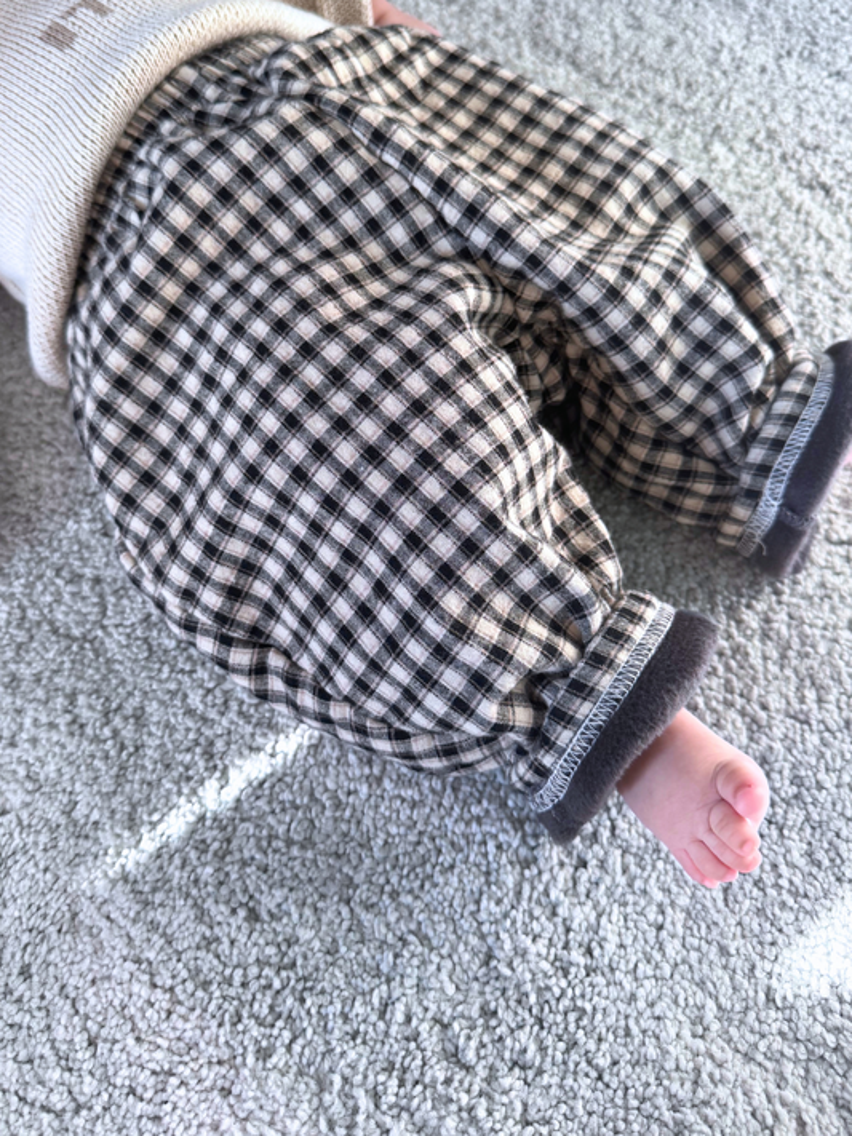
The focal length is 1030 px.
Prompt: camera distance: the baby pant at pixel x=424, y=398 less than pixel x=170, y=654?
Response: yes

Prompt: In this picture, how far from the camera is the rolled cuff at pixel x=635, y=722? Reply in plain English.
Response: The rolled cuff at pixel x=635, y=722 is at a depth of 374 mm.

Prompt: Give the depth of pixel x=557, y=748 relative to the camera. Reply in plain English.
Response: The camera depth at pixel x=557, y=748 is 382 mm.

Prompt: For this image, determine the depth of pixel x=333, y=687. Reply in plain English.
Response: By my estimate, pixel x=333, y=687 is 390 mm from the camera.

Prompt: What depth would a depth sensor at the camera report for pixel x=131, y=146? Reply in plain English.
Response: By my estimate, pixel x=131, y=146 is 416 mm from the camera.

